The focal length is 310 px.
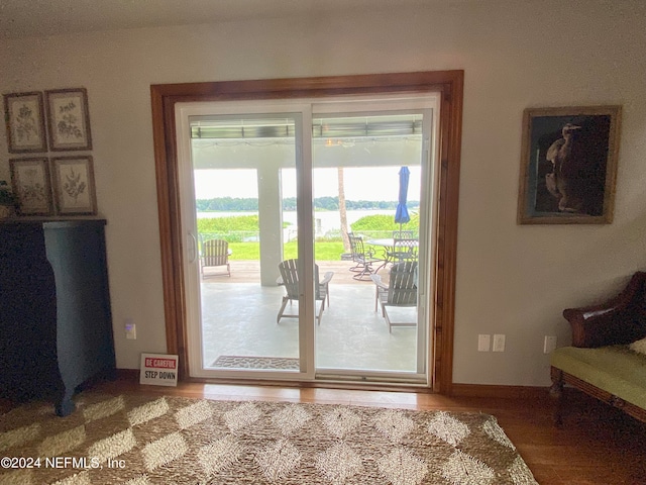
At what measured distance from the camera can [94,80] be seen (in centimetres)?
211

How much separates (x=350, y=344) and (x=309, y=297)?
531 millimetres

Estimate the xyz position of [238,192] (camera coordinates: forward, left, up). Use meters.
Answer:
(2.28, 0.63, 0.37)

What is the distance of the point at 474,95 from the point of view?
1896 mm

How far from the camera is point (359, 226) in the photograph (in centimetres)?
227

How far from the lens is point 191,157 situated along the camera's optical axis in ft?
7.26

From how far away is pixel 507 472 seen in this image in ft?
4.82

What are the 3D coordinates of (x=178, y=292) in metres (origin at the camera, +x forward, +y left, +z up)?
(2.25, 1.06, -0.37)

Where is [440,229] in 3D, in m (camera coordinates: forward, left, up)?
(2.01, -0.77, 0.08)

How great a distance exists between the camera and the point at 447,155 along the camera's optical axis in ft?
6.39

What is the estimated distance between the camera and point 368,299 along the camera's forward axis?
94.9 inches

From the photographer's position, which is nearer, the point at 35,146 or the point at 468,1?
the point at 468,1

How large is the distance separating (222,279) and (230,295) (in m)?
0.14

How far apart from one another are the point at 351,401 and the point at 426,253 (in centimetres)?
112

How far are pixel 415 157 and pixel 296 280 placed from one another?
4.03ft

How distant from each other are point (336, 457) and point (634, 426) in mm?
1766

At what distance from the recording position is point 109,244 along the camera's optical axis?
223 cm

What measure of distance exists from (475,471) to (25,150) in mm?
3435

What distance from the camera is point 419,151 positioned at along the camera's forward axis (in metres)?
2.13

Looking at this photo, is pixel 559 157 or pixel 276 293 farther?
pixel 276 293
